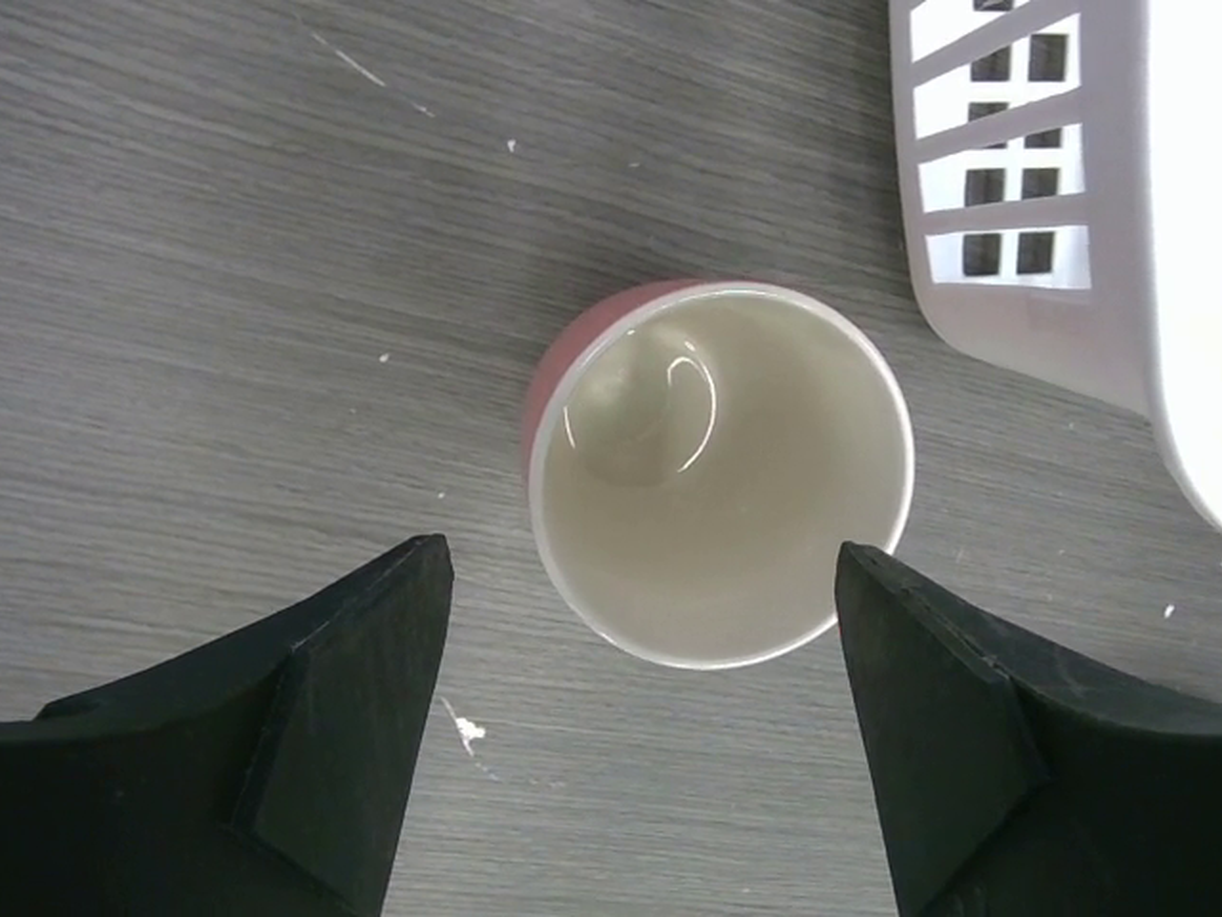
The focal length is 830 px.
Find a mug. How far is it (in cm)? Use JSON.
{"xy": [718, 430], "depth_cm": 26.2}
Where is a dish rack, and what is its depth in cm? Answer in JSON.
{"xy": [1180, 182], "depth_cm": 12.2}
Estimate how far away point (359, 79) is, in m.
0.228
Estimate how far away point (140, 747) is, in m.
0.061
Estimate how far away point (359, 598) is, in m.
0.111
